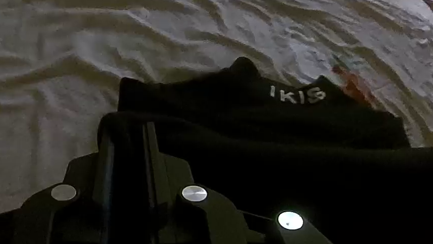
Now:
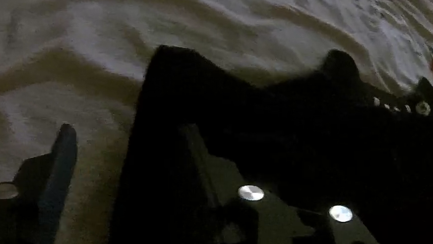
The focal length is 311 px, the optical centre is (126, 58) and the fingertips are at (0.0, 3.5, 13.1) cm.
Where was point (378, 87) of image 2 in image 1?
[277, 81]
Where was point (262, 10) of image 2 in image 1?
[194, 35]
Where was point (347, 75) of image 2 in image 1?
[246, 71]
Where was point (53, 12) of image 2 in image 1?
[65, 37]
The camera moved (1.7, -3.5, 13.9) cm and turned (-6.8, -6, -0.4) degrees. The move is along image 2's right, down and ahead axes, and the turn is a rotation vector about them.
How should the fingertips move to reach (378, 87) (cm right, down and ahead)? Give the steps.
Match in image 1: (277, 81)
Lens distortion: too large to triangulate
Depth by eye ≈ 18.8 cm
Right of the camera ≈ 20.2 cm
Down from the camera ≈ 2.3 cm
From the fingertips = (right, down, depth) - fingertips = (20.2, 2.3, 18.8) - (0.0, 3.5, 13.1) = (20.2, -1.2, 5.7) cm
Is that point where the fingertips would close? no
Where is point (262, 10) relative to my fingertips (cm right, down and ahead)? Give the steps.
Match in image 1: (194, 35)
Lens distortion: too large to triangulate
Depth by eye ≈ 22.6 cm
Right of the camera ≈ 10.6 cm
Down from the camera ≈ -3.7 cm
From the fingertips = (right, down, depth) - fingertips = (10.6, -3.7, 22.6) - (0.0, 3.5, 13.1) = (10.6, -7.2, 9.5) cm
Is that point where the fingertips would close? no
